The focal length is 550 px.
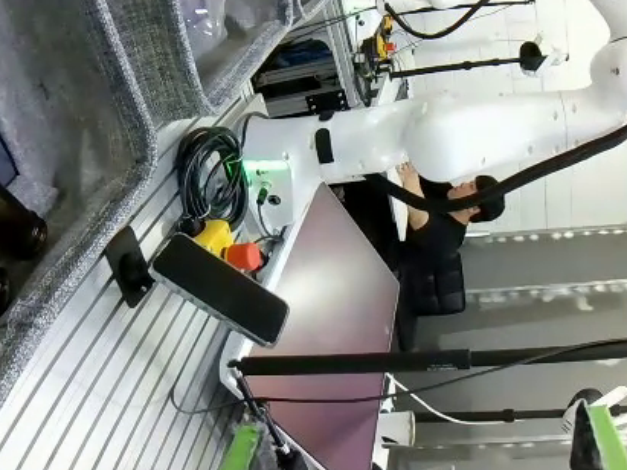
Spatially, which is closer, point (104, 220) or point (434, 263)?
point (104, 220)

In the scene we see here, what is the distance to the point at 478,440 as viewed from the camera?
2.833 metres

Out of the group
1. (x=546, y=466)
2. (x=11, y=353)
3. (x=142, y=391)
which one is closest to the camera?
(x=11, y=353)

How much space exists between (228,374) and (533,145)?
540mm

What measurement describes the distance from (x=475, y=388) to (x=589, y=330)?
0.916 meters

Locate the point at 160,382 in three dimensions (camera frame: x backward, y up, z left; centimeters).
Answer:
(-67.3, -18.6, 19.7)

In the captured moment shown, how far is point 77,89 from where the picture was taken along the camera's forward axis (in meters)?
0.313

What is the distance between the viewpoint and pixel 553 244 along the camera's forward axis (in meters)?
3.899

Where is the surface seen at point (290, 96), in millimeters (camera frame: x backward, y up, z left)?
(-2105, 538, 90)

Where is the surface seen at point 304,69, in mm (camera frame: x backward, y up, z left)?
(-2335, 721, 42)

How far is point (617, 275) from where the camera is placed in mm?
3524

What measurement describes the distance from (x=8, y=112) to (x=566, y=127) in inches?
27.10

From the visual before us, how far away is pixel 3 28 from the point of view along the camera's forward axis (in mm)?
282

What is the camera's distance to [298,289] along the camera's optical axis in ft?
3.187

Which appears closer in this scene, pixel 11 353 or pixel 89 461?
pixel 11 353

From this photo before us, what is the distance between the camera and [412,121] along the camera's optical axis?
0.820 metres

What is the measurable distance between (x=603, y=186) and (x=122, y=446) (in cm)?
384.5

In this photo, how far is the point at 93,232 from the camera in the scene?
10.79 inches

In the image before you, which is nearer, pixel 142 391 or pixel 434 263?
pixel 142 391

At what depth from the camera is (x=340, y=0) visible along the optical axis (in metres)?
1.775

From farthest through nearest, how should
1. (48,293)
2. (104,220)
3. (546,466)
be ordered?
(546,466) → (104,220) → (48,293)

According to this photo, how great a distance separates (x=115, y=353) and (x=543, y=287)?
355.4 cm

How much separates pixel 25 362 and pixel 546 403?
10.536 feet
